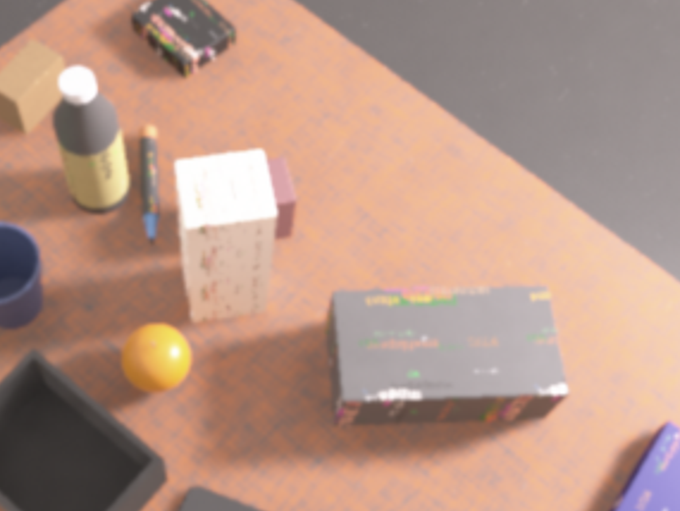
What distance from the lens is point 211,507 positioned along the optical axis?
868 millimetres

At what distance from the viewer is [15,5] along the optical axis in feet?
6.78

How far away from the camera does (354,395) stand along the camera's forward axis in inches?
33.97

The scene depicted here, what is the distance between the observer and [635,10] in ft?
7.34

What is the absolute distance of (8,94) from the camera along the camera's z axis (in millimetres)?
984

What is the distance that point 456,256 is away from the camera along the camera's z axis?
3.356 ft

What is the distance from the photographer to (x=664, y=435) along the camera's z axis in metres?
0.93

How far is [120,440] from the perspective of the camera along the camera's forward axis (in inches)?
33.80

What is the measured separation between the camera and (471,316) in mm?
911
